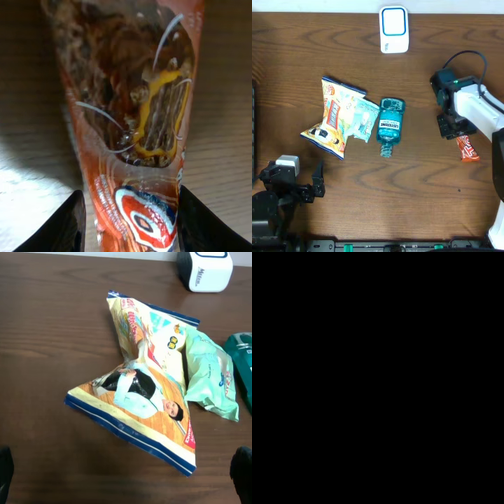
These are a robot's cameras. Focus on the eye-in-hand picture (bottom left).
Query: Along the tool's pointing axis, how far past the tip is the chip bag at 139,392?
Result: about 3.9 inches
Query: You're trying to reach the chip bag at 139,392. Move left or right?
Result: right
